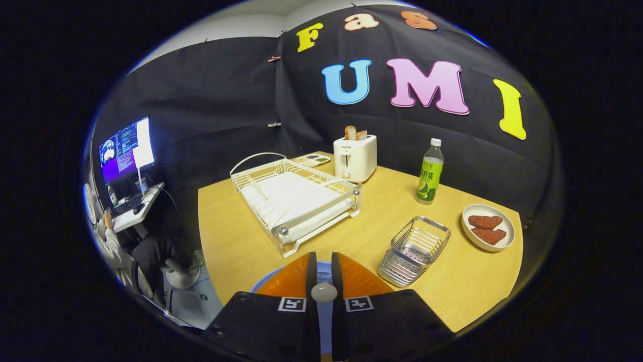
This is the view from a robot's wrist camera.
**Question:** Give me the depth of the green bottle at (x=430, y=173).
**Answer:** 0.369 m.

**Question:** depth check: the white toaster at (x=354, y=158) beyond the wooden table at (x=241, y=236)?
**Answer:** yes

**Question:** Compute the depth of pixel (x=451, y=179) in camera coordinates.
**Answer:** Around 0.549 m.

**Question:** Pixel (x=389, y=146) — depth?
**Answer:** Looks like 0.705 m.

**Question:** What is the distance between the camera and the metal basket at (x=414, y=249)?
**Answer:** I'd estimate 0.264 m.

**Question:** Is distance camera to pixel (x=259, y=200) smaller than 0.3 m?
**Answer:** no

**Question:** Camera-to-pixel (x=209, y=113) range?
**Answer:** Around 0.756 m.

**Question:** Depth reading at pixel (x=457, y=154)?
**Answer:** Around 0.493 m.

